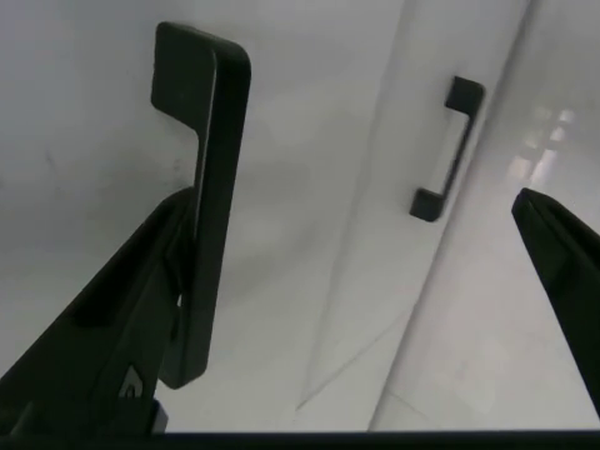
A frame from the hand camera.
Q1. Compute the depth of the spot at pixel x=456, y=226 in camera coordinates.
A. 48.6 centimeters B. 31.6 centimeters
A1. A. 48.6 centimeters

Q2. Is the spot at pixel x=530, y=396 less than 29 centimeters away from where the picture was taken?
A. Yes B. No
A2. B. No

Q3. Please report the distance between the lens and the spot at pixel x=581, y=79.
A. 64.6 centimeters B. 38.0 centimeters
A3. B. 38.0 centimeters

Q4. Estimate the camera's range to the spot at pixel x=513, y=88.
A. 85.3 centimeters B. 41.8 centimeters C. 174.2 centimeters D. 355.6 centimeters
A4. B. 41.8 centimeters

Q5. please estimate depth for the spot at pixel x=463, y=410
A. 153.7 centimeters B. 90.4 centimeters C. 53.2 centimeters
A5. C. 53.2 centimeters

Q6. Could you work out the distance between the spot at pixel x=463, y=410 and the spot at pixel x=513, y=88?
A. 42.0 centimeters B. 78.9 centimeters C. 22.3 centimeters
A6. A. 42.0 centimeters

